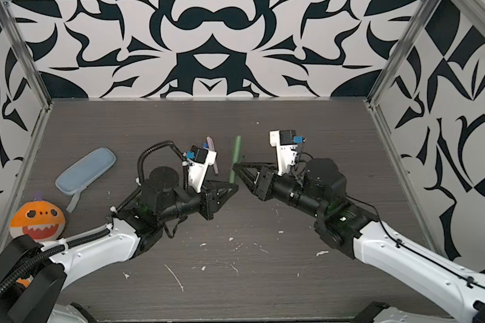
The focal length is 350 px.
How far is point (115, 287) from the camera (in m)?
0.834
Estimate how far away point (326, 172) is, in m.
0.600
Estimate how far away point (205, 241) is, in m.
0.908
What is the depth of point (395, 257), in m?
0.520
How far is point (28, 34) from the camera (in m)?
1.089
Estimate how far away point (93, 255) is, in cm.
52.6
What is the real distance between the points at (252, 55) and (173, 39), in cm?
26.6
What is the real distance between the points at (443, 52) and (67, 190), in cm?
110.8
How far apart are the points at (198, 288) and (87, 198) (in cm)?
40.0
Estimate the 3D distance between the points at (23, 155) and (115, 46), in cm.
47.2
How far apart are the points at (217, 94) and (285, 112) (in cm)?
25.4
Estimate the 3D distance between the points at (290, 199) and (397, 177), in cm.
60.7
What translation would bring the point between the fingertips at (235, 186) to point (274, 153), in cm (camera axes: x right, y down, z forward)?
6.7, -7.8, -8.6
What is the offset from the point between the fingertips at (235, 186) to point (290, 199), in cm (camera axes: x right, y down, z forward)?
9.5, 1.1, -10.5
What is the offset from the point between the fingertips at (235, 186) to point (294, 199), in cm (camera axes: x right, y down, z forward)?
10.5, 1.1, -9.8
